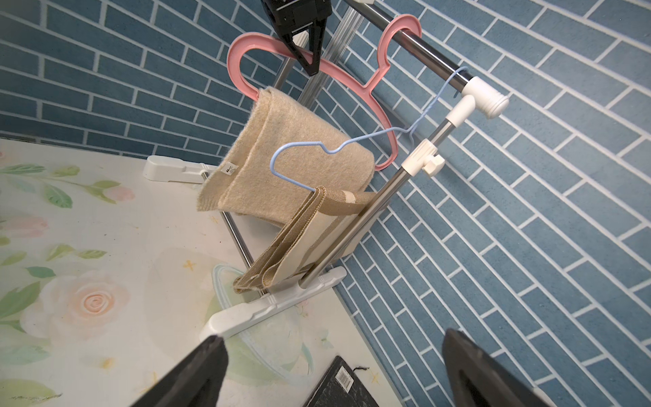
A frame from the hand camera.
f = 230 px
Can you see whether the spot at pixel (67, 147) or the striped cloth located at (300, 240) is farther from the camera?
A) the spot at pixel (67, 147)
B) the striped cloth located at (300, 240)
A

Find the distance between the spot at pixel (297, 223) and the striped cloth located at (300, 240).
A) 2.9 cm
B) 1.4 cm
A

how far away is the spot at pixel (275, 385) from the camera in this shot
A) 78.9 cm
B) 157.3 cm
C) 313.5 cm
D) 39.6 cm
D

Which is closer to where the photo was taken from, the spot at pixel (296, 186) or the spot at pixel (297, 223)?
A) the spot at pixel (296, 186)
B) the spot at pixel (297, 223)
B

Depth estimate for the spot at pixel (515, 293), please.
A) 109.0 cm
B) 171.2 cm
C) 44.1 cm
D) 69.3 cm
C

